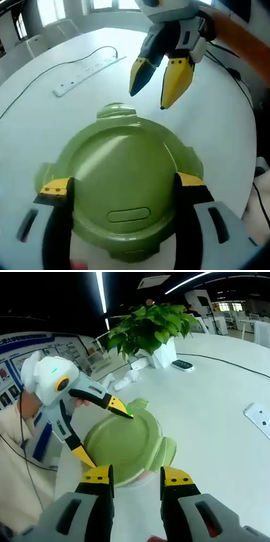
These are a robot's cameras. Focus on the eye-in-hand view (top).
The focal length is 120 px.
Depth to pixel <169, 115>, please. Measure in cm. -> 25.4 cm
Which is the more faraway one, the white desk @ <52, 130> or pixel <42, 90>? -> Pixel <42, 90>
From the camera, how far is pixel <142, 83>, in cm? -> 14.6 cm
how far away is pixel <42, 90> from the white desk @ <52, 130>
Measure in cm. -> 18.8 cm
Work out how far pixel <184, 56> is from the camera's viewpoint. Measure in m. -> 0.094 m
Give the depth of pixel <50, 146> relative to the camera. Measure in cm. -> 19.8 cm
